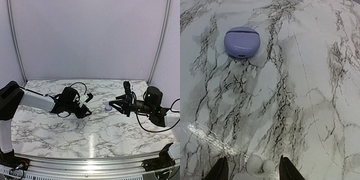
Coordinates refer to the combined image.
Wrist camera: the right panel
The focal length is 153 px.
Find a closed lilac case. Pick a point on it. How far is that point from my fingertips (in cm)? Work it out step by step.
Where the fingertips would meet: pixel (253, 164), depth ≈ 9.3 cm
Closed lilac case: pixel (242, 42), depth ≈ 18.8 cm
Ahead = object depth − fingertip depth = 18.8 − 9.3 = 9.5 cm
Right of the fingertips ≈ -1.4 cm
Down from the fingertips ≈ -10.8 cm
Straight-line distance = √(ahead² + right² + down²) = √(9.5² + (-1.4)² + (-10.8)²) = 14.5 cm
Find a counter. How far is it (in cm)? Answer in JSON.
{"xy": [321, 109], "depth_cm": 17.6}
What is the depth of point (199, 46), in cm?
20.3
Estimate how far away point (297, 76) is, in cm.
19.6
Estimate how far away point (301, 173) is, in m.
0.14
